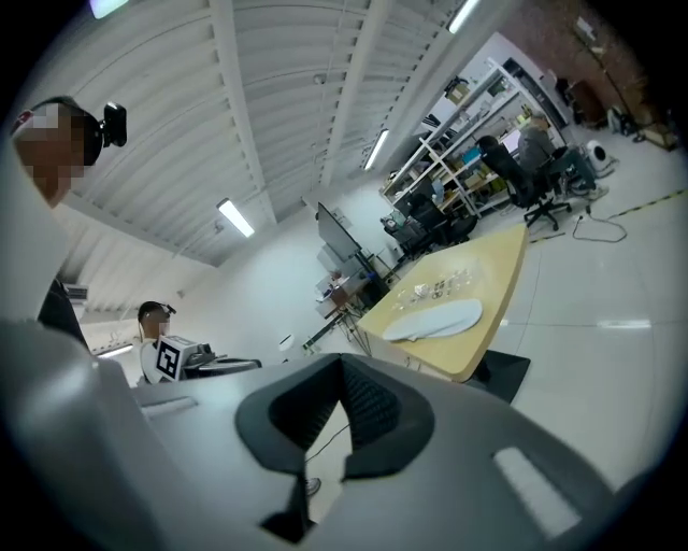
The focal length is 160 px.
[request] Which one is less deep in the scene, point 241,328 or the slippers located at 435,320?
[A] point 241,328 [B] the slippers located at 435,320
[reply] [B]
[request] Depth estimate for point 375,198, please.
[A] 8.58 m [B] 4.13 m
[reply] [B]
[request] Which is farther from the spot the photo was taken from, point 304,249 or point 426,224?
[A] point 426,224 [B] point 304,249
[reply] [B]
[request] point 313,146 further than 1.8 m from cam
[A] Yes [B] No
[reply] [A]
[request] does point 197,280 sit closer to the lens than point 256,187 does
[A] No [B] Yes
[reply] [A]
[request] Tell me how far it is between point 197,280 and the slippers located at 435,320.
[A] 0.60 m [B] 2.24 m [C] 1.16 m [D] 4.31 m
[reply] [D]
[request] How far would I have to move to get from point 304,249 to point 313,146 in a straight line?
[A] 2.09 m [B] 6.75 m [C] 3.09 m [D] 4.57 m
[reply] [A]
[request] Find the real distance, not the image one, between point 426,224 and point 375,198.
[A] 2.53 m [B] 1.35 m [C] 0.72 m
[reply] [A]
